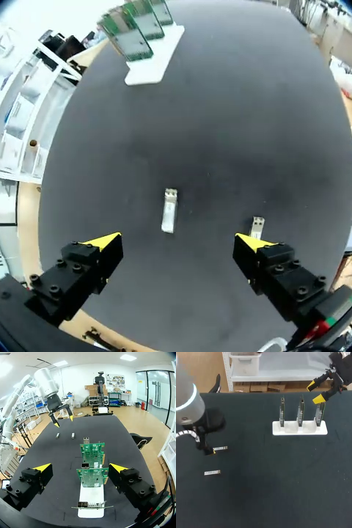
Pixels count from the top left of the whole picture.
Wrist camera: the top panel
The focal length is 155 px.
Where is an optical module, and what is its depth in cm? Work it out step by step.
Position in the image: (169, 211)
Edges: (167, 232), (171, 188)
Span in pixels = √((171 - 167)² + (232 - 188)²) = 44 px
True span ≈ 5.7 cm
Distance = focal length · true span / span in pixels = 155 · 5.7 / 44 = 20.1 cm
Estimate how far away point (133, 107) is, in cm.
24.5
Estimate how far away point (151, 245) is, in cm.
19.9
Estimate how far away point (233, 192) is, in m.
0.183
